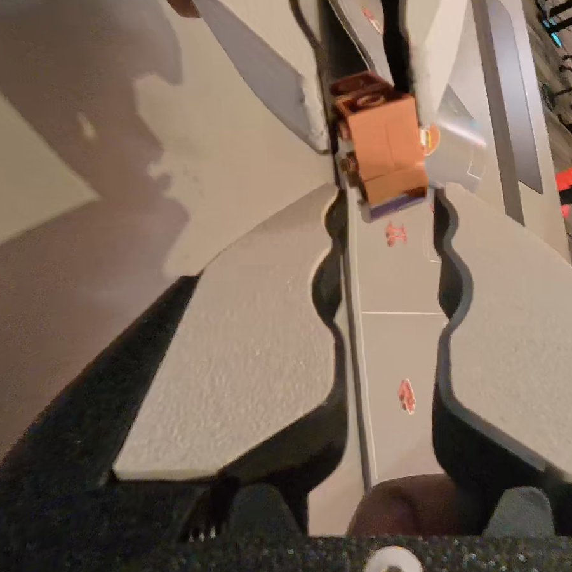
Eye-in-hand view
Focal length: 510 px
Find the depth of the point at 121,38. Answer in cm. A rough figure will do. 21
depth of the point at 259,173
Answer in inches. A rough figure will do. 10
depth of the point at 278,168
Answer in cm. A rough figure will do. 25
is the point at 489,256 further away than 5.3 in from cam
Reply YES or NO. NO.
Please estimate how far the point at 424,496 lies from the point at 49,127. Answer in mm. 163
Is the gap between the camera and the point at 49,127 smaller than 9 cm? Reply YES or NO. NO.
